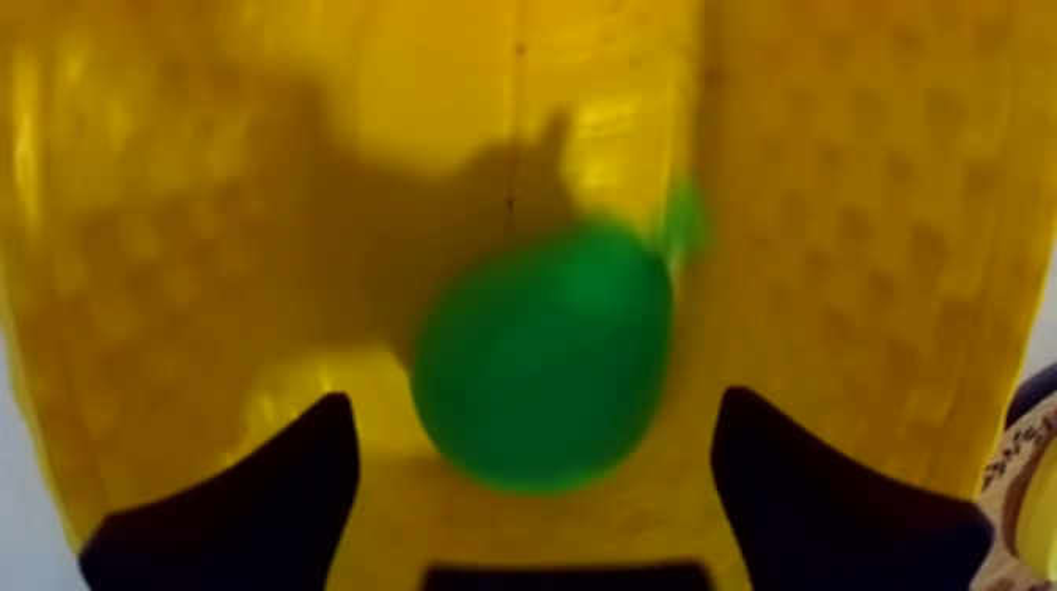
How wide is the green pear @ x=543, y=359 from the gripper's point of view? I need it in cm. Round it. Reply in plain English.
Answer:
Probably around 9 cm.
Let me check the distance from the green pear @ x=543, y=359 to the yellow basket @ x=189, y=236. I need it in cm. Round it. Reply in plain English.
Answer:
11 cm or so.
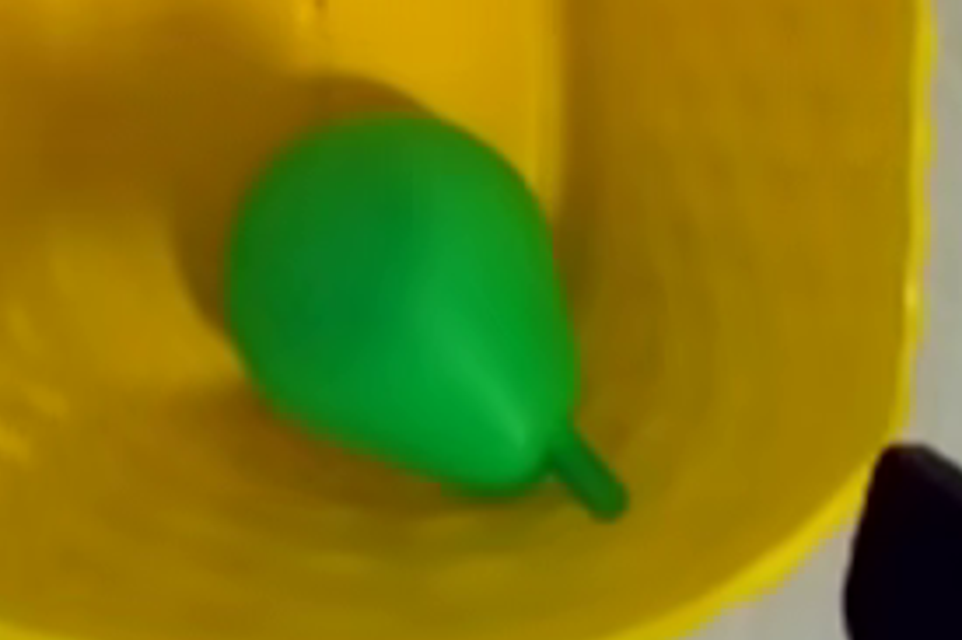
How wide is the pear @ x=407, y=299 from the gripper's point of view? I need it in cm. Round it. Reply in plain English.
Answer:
Probably around 6 cm.
